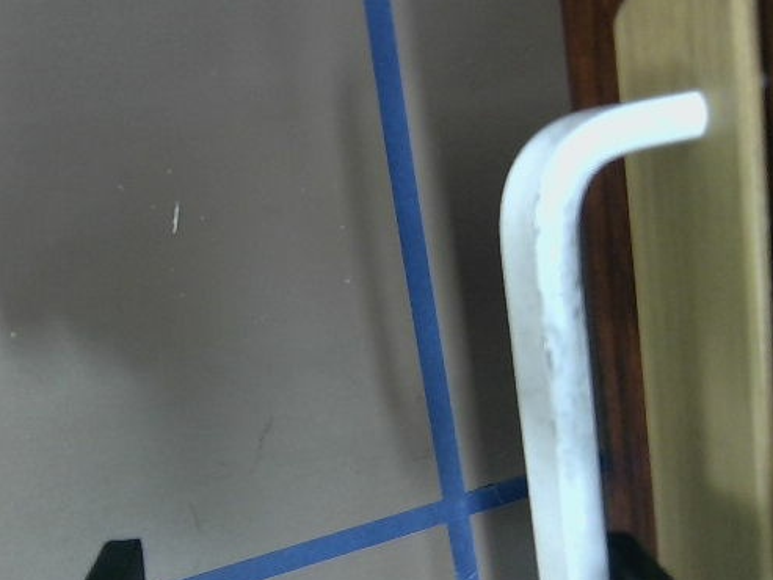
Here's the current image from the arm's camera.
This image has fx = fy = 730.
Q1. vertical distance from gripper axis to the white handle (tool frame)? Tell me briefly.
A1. About 8.1 cm up.

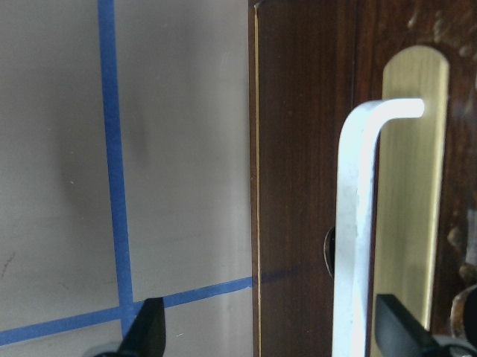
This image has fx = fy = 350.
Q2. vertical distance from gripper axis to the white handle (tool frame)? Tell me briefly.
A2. About 8.2 cm up.

